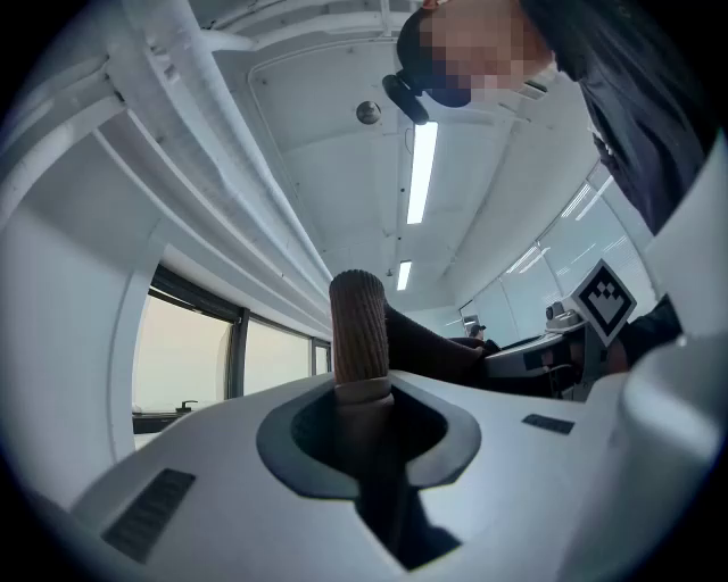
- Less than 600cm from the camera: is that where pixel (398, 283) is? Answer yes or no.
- Yes
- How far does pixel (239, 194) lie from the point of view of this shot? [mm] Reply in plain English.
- Seen from the camera, pixel (239, 194) lies at a depth of 673mm.
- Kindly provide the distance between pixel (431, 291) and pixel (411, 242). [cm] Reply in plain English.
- Pixel (431, 291) and pixel (411, 242) are 200.2cm apart.
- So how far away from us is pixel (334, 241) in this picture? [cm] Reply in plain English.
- Relative to the camera, pixel (334, 241) sits at a depth of 281.2cm.
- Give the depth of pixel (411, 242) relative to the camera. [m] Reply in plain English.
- The distance between the lens and pixel (411, 242) is 3.120m.
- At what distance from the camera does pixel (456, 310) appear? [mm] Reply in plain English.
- The range from the camera to pixel (456, 310) is 4295mm.
